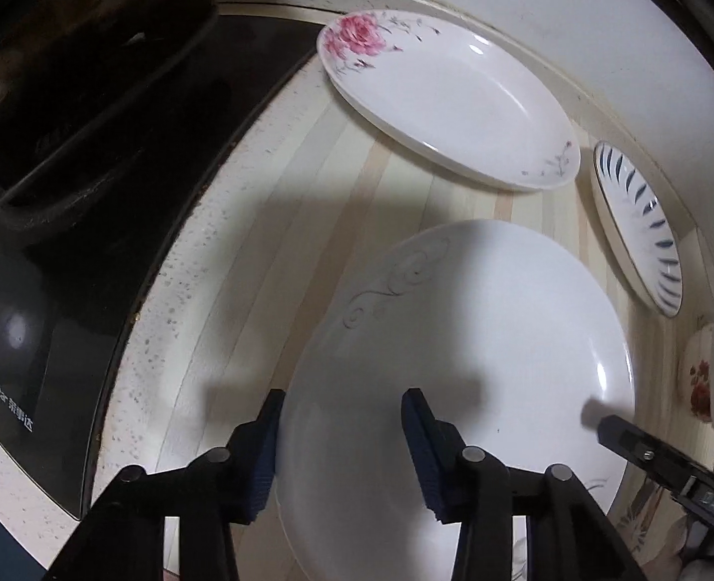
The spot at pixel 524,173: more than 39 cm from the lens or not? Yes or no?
no
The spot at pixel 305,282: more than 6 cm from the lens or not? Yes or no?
yes
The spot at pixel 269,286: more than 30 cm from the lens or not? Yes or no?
no
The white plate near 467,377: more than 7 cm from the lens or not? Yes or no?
yes
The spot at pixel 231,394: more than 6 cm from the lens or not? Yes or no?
yes
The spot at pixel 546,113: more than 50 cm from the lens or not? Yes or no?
no
